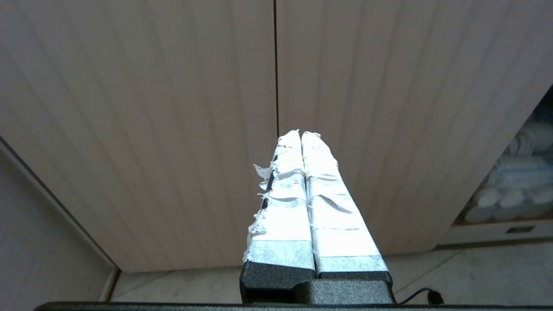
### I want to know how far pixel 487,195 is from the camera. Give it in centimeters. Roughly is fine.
70cm

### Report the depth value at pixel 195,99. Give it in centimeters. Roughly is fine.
39cm

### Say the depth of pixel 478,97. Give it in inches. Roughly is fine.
17in

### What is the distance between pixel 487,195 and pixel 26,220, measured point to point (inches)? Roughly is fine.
40in

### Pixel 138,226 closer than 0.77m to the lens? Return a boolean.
true

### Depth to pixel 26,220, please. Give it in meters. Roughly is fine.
0.54m

